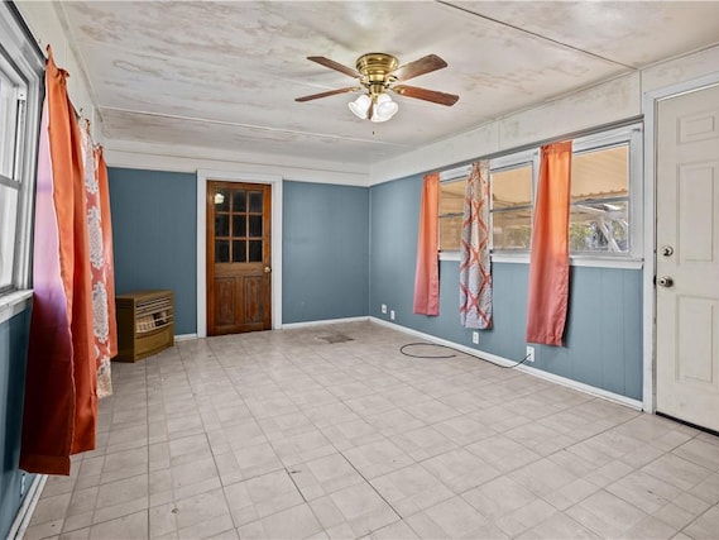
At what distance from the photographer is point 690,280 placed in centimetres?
269

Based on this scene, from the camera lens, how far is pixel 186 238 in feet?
17.8

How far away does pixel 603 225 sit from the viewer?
326 centimetres

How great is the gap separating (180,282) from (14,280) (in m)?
3.58

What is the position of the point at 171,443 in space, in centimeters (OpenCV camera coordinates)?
(-118, 109, 261)

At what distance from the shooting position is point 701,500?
1.93 m

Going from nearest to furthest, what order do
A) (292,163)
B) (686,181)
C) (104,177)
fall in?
1. (686,181)
2. (104,177)
3. (292,163)

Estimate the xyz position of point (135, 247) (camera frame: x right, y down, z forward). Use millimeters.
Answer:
(-2792, -284, 5190)

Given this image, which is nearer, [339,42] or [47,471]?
[47,471]

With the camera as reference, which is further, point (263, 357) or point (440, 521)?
point (263, 357)

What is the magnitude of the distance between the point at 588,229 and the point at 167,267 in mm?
4844

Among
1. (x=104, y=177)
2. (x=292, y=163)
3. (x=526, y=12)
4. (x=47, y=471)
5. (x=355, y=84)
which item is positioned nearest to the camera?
(x=47, y=471)

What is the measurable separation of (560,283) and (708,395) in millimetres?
1245

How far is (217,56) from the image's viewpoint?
2.83 meters

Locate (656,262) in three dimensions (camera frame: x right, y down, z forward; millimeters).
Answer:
(2150, -55, 2875)

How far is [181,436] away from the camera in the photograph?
8.83 ft

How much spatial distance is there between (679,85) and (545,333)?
83.3 inches

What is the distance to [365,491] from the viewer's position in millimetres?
2057

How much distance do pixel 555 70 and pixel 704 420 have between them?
2.63m

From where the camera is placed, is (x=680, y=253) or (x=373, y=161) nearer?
(x=680, y=253)

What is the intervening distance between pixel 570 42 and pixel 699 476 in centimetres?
263

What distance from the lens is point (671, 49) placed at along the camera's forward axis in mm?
2612

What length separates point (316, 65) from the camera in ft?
9.52
